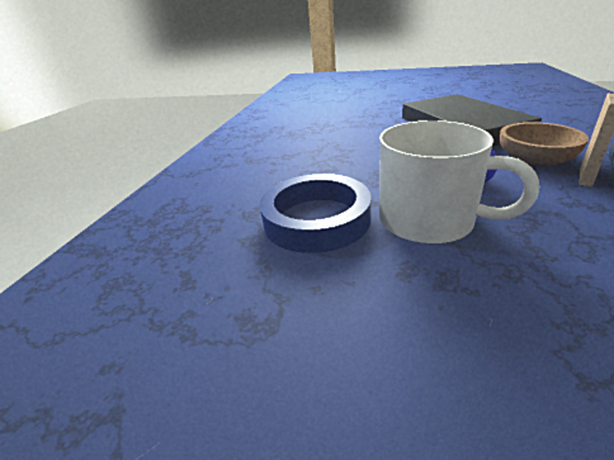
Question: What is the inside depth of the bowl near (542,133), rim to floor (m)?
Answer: Approximately 0.028 m.

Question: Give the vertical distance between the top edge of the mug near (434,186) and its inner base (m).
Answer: Approximately 0.069 m.

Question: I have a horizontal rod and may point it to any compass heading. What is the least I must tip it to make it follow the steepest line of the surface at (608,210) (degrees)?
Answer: Approximately 0°.

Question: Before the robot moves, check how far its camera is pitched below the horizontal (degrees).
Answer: Approximately 34°.

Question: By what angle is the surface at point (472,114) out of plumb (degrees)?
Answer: Approximately 90°.

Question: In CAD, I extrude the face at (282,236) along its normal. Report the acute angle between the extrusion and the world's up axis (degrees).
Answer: Approximately 90°.

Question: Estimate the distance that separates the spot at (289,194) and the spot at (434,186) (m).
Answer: Approximately 0.145 m.

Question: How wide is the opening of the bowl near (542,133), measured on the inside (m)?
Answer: Approximately 0.076 m.

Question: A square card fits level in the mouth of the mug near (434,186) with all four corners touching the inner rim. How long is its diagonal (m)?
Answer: Approximately 0.084 m.

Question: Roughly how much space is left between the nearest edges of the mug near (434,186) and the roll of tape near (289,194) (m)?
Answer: Approximately 0.008 m.

